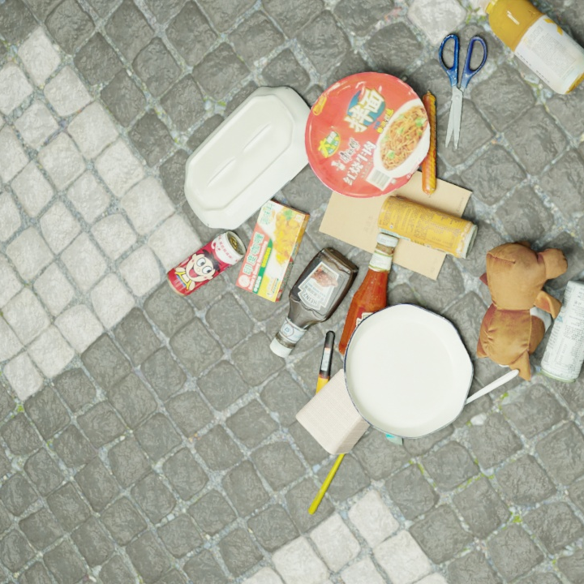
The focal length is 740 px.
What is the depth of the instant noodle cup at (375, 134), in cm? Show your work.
Edges: (304, 134), (430, 134)
Physical size ≈ 19.3 cm
Apparent size = 430 - 304 = 126 px
Depth = focal length × physical size / apparent size = 740 × 19.3 / 126 = 113.3 cm
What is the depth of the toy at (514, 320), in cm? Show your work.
Edges: (549, 248), (525, 380)
Physical size ≈ 19.8 cm
Apparent size = √((549 - 525)² + (380 - 248)²) = 134 px
Depth = focal length × physical size / apparent size = 740 × 19.8 / 134 = 109.3 cm
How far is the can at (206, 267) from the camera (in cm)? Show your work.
Edges: (172, 287), (240, 239)
Physical size ≈ 14.1 cm
Apparent size = √((240 - 172)² + (287 - 239)²) = 83 px
Depth = focal length × physical size / apparent size = 740 × 14.1 / 83 = 125.7 cm
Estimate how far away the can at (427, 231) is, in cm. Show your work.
Edges: (380, 210), (473, 241)
Physical size ≈ 14.9 cm
Apparent size = √((473 - 380)² + (241 - 210)²) = 98 px
Depth = focal length × physical size / apparent size = 740 × 14.9 / 98 = 112.5 cm
